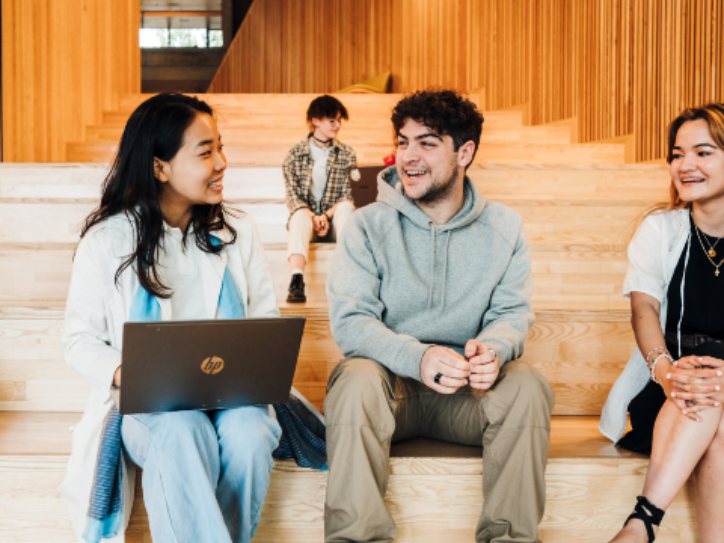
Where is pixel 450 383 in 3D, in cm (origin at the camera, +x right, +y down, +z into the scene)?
(16, 20, 137)

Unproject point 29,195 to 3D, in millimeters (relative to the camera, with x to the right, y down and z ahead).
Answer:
(-1301, -299, 3079)

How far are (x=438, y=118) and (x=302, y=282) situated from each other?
1.07 meters

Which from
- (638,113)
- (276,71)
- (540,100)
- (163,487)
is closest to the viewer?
(163,487)

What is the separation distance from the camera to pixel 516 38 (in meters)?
5.74

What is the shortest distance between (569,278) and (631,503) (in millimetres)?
969

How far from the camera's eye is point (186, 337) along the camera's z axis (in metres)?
1.16

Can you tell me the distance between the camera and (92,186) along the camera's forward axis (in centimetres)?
311

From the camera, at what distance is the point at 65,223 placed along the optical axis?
9.09ft

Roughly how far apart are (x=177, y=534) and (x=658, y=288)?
3.38 feet

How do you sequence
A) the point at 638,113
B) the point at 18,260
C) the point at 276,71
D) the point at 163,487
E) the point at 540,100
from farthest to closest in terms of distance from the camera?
the point at 276,71 > the point at 540,100 > the point at 638,113 > the point at 18,260 > the point at 163,487

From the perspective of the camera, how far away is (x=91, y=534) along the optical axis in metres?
1.30

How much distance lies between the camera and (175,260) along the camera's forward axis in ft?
4.84

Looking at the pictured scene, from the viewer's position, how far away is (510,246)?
1.58m

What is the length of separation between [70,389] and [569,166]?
87.8 inches

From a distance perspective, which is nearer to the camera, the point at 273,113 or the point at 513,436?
the point at 513,436

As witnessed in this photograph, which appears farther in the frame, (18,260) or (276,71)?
(276,71)

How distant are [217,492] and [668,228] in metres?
1.04

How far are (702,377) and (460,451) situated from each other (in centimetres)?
48

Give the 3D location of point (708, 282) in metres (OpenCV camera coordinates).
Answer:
(0.71, 0.02, 1.52)

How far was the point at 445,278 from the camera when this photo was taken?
5.15 feet

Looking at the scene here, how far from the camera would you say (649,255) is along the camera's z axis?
1553 mm

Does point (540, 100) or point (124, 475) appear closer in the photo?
point (124, 475)
